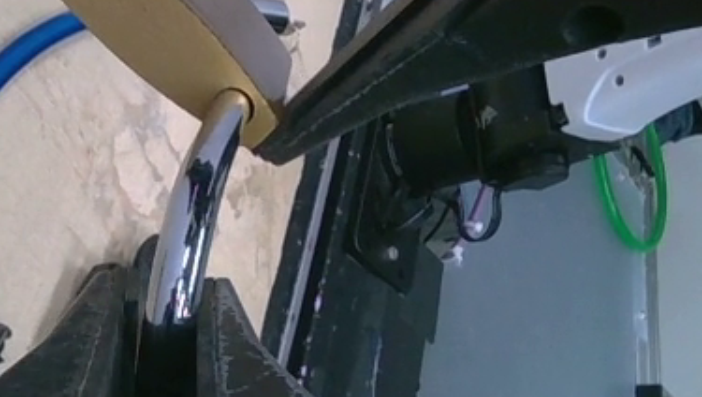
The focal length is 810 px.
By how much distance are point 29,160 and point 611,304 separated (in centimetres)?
70.8

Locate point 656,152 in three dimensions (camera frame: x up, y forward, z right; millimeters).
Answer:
(60, 1104, 377)

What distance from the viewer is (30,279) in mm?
332

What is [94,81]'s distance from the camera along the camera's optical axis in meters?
0.382

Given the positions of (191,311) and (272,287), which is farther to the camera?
(272,287)

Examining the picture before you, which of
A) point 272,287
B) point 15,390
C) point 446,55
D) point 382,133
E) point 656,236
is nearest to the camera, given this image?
point 15,390

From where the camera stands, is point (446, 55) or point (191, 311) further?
point (446, 55)

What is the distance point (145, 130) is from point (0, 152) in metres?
0.089

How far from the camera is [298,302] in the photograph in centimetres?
48.6

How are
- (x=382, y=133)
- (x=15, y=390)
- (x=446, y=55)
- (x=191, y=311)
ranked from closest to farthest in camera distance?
(x=15, y=390) → (x=191, y=311) → (x=446, y=55) → (x=382, y=133)

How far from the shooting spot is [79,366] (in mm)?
92

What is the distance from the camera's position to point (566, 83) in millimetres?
485

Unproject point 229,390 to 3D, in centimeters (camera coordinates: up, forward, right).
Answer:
(-2.1, 8.8, -1.4)

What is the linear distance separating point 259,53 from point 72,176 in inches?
8.77

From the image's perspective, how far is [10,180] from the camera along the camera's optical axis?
33.2cm

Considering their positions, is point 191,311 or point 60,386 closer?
point 60,386

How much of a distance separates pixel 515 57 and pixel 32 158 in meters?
0.263

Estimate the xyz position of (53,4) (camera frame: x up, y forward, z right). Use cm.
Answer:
(9.3, 36.8, -14.4)

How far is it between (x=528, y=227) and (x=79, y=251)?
19.54 inches

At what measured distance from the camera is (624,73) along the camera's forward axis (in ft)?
1.538

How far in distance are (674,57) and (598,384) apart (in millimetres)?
461

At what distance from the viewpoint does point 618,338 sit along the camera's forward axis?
0.907 metres

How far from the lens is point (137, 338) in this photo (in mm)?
102
